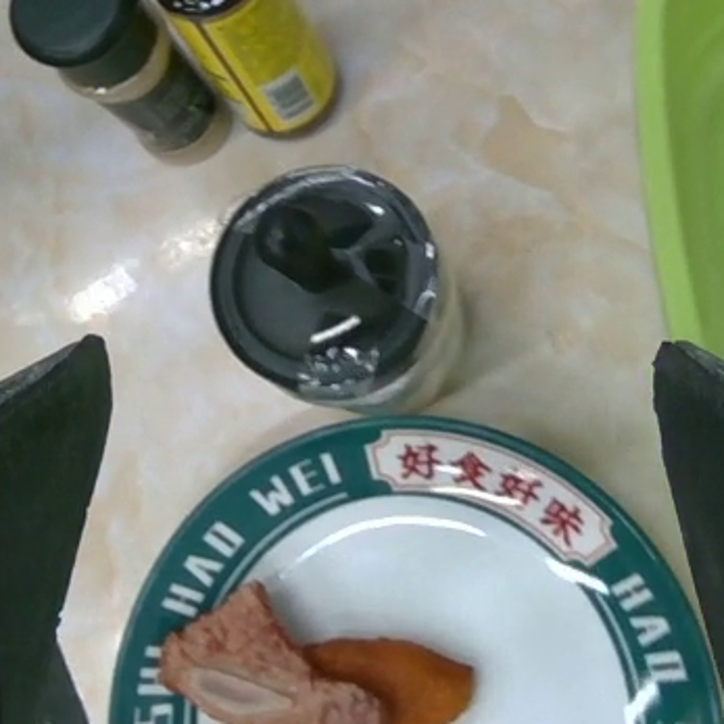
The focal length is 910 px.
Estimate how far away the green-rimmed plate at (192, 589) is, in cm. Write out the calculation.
Real span ≈ 17.7 cm
Edge pixels: (151, 574), (672, 574)
Apparent span = 672 − 151 = 521 px
Depth = focal length × real span ÷ apparent span = 910 × 17.7 ÷ 521 = 30.9 cm
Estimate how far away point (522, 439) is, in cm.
30.7
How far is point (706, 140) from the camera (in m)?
0.339
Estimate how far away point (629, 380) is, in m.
0.327
